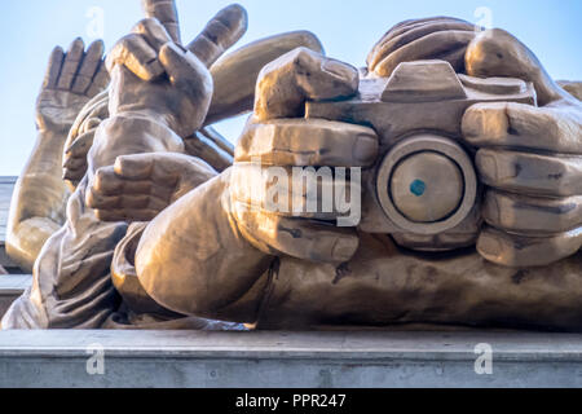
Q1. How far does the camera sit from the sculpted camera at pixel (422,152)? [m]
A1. 3.43

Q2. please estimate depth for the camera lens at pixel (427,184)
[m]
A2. 3.40

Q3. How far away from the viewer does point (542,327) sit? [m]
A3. 3.75

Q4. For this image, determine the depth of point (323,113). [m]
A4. 3.48

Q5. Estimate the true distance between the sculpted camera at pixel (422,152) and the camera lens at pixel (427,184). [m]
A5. 0.11

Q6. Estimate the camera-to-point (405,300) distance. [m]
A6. 3.74

